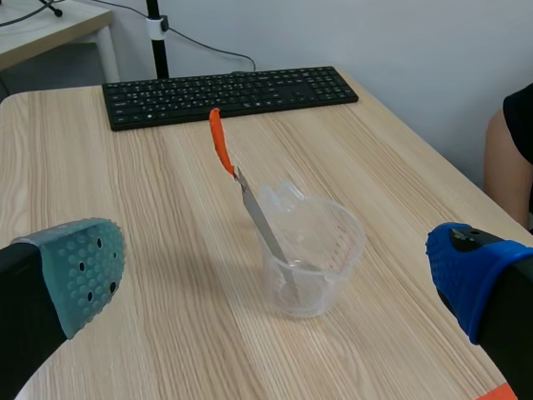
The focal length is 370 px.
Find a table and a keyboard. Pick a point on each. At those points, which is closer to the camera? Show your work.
Table: pixel (171, 381), depth ≈ 30.9 cm
Keyboard: pixel (227, 93), depth ≈ 61.6 cm
Comparison: 30.9 < 61.6
Closer: table
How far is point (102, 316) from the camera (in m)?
0.341
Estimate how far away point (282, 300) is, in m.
0.352
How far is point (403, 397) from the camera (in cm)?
32.1
